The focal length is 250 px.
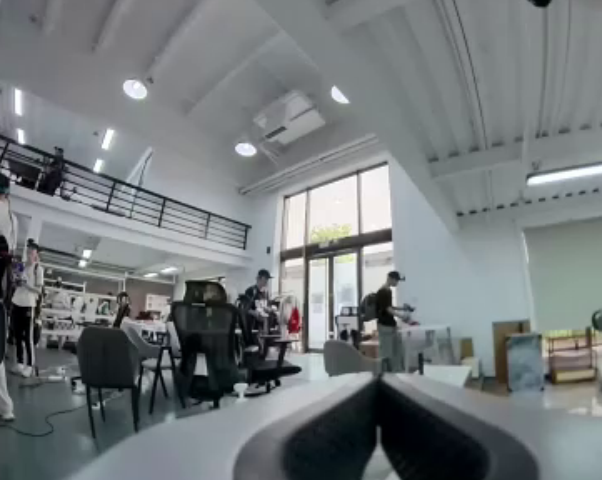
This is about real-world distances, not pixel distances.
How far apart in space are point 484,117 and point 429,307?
10.706 feet

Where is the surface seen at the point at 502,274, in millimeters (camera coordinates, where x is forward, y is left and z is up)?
(3197, -3233, -558)

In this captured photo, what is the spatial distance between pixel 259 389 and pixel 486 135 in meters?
3.572

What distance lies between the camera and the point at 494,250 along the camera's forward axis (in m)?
3.371

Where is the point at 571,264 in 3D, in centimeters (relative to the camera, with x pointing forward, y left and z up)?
(248.4, -416.5, -36.3)

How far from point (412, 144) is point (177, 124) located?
6.643 meters

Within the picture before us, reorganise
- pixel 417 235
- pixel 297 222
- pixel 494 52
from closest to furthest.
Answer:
pixel 494 52
pixel 417 235
pixel 297 222

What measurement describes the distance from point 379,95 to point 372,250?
3.973m

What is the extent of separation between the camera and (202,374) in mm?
1701

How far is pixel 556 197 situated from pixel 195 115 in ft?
27.352

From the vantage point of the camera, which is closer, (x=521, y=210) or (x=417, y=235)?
(x=521, y=210)

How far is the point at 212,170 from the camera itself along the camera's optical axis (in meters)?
7.375

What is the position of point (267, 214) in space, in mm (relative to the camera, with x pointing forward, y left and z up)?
(7459, 975, 747)

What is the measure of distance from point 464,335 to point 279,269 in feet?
15.623

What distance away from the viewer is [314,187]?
270.90 inches

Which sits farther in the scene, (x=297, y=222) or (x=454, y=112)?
(x=297, y=222)

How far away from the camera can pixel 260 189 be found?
24.774ft

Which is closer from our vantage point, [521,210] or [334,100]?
[521,210]

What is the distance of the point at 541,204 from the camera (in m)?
2.951

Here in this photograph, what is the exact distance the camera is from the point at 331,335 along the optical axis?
5.437 metres

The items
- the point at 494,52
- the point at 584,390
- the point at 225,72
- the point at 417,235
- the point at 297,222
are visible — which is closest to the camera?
the point at 494,52

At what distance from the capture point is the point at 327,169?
244.55 inches

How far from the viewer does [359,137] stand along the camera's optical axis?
5.309m
